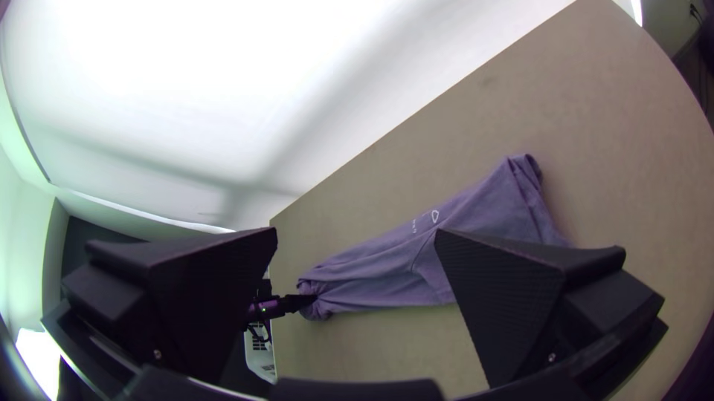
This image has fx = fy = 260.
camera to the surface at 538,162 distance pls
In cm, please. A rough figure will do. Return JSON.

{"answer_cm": 29}

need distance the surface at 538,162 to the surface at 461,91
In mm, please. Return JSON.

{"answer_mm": 200}

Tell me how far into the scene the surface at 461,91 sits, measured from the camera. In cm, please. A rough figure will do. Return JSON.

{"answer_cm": 43}

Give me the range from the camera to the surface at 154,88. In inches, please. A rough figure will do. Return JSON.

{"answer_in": 17}

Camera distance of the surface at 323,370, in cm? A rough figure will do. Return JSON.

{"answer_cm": 50}

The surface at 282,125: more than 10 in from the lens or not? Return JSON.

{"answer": true}

